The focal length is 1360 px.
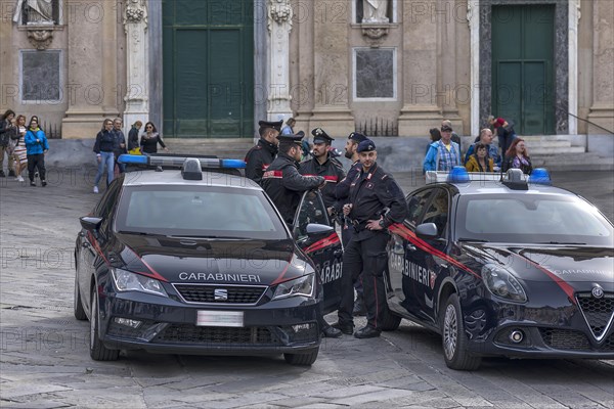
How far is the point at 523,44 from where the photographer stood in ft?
98.4

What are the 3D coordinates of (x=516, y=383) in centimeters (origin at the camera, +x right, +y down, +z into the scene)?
(157, 135, 1017)

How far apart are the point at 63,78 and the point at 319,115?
558cm

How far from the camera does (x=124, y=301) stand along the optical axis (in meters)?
9.83

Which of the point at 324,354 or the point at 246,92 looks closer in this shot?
the point at 324,354

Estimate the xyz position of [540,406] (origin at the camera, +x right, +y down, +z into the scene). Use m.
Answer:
(1.60, 1.38, 9.27)

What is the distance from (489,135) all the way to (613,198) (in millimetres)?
5627

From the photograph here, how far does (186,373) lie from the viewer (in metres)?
10.0

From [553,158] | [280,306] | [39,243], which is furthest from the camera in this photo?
[553,158]

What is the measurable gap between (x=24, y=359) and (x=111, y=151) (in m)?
15.4

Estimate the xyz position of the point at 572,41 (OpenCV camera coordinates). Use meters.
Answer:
(5.78, -3.55, 29.56)

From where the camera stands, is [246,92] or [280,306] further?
[246,92]

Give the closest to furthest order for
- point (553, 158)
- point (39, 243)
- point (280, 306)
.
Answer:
1. point (280, 306)
2. point (39, 243)
3. point (553, 158)

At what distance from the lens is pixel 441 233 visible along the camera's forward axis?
11648mm

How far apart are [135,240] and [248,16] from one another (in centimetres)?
1985

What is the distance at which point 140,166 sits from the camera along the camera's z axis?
42.7 feet

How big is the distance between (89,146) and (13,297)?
1520 centimetres

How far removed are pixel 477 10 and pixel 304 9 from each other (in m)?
3.78

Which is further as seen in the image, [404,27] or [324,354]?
[404,27]

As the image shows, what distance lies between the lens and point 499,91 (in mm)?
29938

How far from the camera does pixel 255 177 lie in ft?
45.8

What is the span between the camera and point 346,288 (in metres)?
12.5

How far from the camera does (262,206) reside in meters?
11.5
